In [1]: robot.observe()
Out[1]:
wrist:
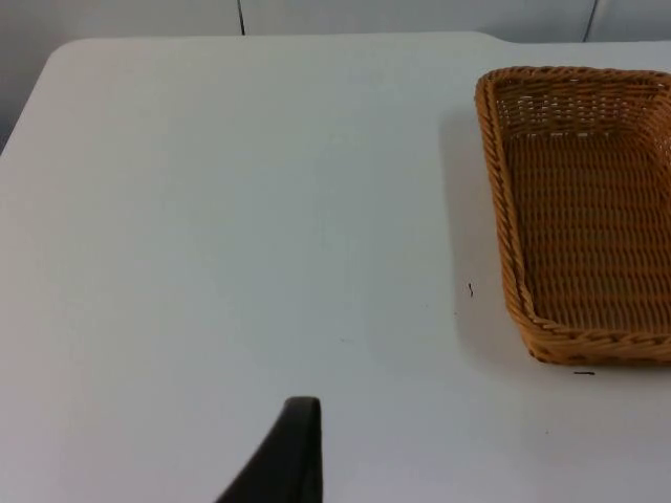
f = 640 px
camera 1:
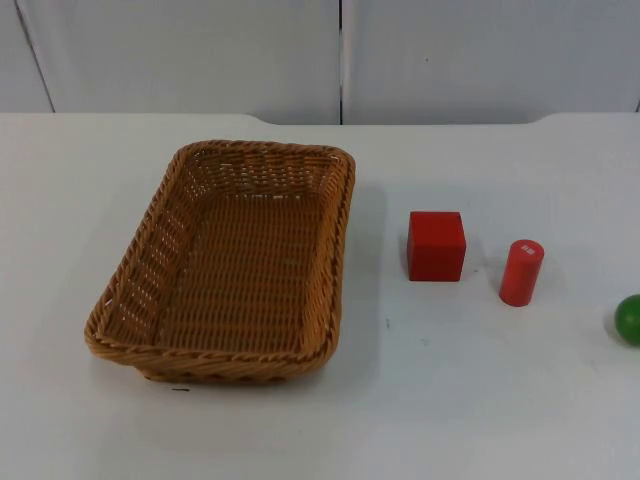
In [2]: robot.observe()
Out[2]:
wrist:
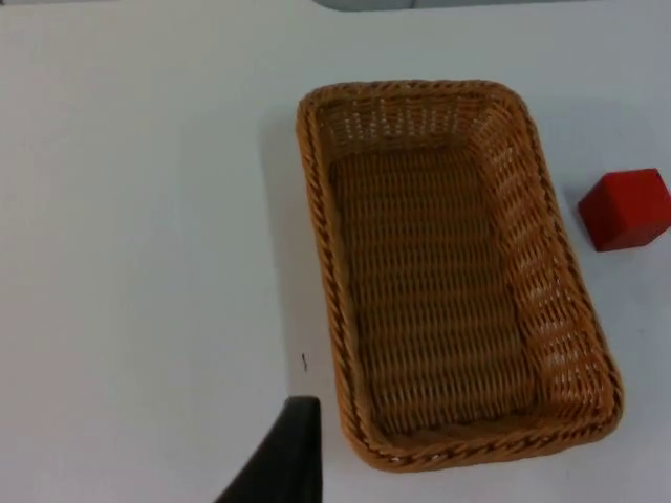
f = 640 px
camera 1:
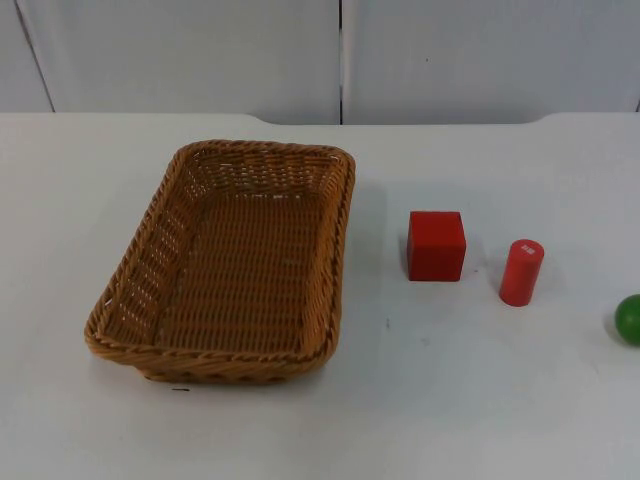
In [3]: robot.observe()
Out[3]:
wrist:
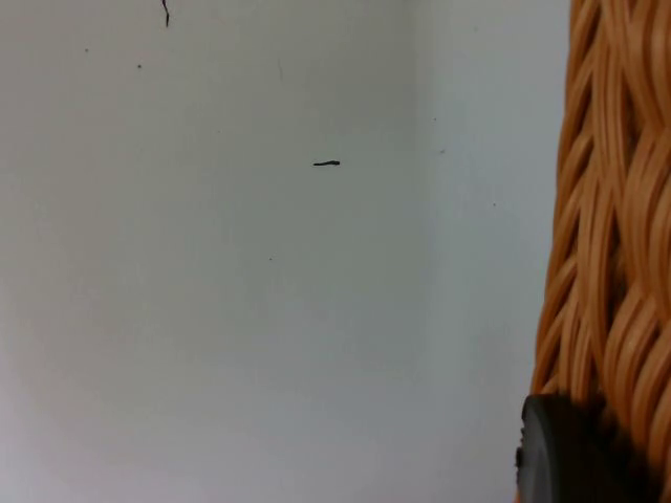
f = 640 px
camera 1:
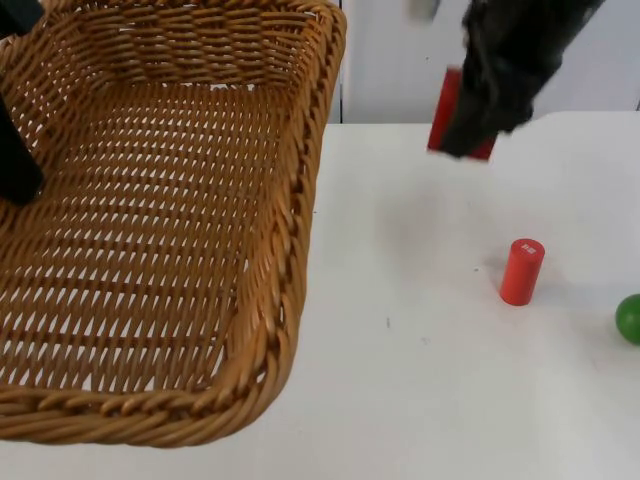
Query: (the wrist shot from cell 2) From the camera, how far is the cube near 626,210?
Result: 50.7cm
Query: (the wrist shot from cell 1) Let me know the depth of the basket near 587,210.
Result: 52.8cm
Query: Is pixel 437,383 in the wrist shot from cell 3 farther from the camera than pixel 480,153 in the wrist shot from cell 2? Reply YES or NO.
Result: NO
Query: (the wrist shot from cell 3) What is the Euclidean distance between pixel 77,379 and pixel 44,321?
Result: 3.2cm
